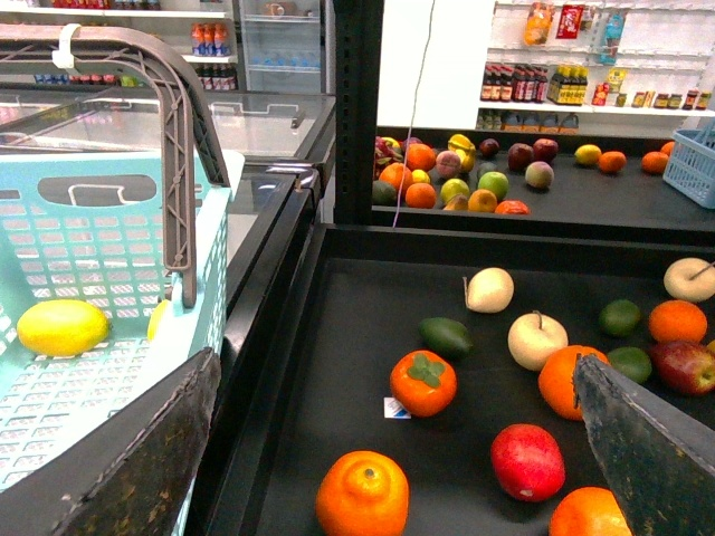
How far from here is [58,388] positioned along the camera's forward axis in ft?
1.376

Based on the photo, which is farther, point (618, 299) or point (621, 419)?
point (618, 299)

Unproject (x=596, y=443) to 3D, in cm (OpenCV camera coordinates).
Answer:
(5.0, 3.6, 9.2)

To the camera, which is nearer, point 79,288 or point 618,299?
point 79,288

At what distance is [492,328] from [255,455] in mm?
462

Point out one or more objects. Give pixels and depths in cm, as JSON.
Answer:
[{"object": "light-blue basket", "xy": [99, 233], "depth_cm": 45.1}, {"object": "red fruit", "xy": [527, 459], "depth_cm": 47.8}, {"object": "persimmon", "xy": [421, 382], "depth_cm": 57.6}, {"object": "bright pale-yellow oval lemon", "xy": [62, 325], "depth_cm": 43.4}, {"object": "black shelf tray", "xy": [335, 359], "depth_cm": 69.1}]

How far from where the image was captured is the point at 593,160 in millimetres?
1526

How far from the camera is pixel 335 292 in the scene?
846 millimetres

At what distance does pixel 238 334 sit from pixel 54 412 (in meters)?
0.181

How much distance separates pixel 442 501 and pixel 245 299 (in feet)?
1.080

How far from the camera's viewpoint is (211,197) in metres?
0.312

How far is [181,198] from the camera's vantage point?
0.218m

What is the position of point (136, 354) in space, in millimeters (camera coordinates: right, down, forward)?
(-229, 85, 461)

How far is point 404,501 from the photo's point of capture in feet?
1.450

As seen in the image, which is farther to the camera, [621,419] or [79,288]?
[79,288]

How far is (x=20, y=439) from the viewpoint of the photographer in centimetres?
36.8

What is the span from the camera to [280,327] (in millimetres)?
644

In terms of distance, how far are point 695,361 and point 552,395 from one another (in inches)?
8.57
